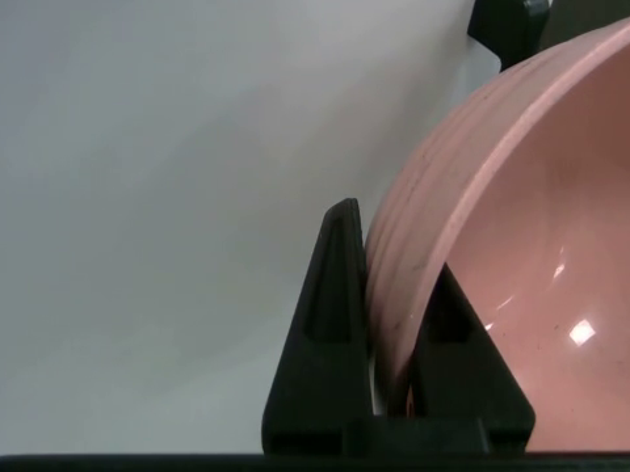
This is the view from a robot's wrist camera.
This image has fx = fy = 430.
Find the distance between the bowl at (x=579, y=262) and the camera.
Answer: 0.164m
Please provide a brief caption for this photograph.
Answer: Black gripper at a pink bowl's rim
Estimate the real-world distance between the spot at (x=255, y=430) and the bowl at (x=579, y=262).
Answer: 0.210m
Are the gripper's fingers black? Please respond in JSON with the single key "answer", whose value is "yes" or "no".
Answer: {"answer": "yes"}
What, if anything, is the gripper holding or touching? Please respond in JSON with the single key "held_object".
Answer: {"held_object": "rim of a pink bowl"}
